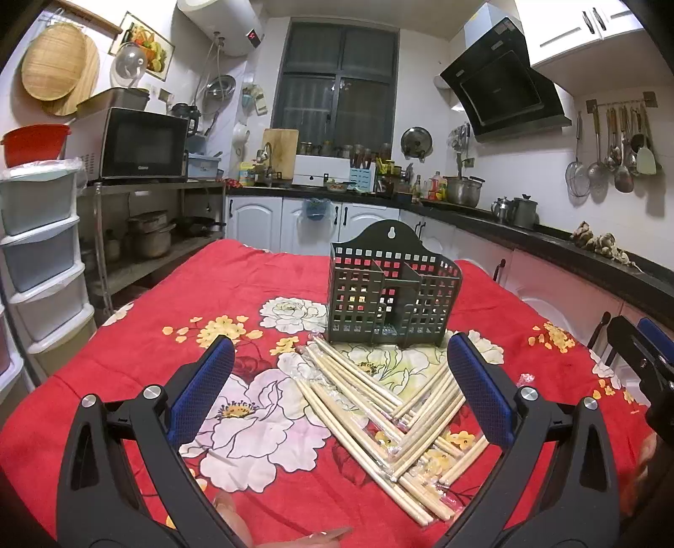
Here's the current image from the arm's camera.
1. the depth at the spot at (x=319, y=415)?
About 210 millimetres.
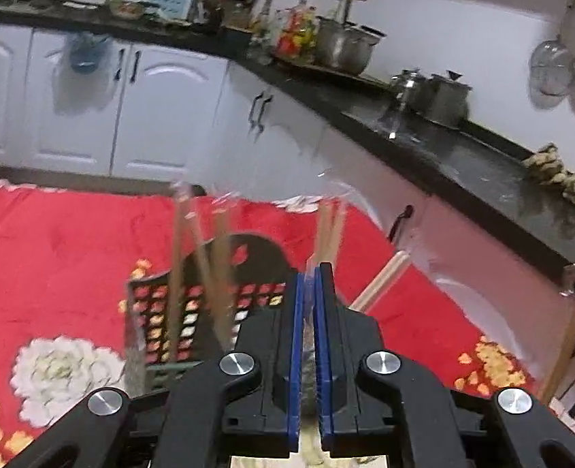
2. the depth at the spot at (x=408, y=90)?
About 1238 millimetres.
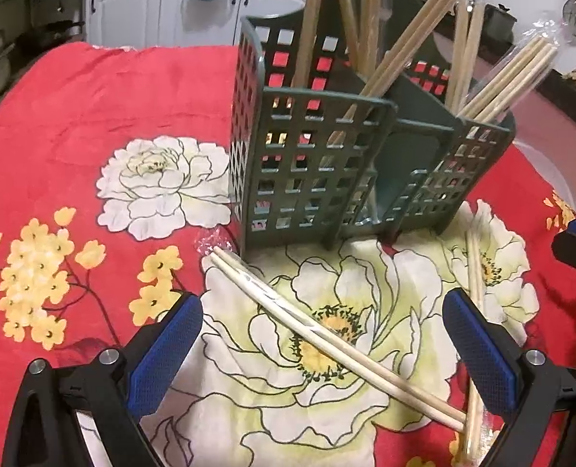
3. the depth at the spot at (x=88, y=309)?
About 132 millimetres.
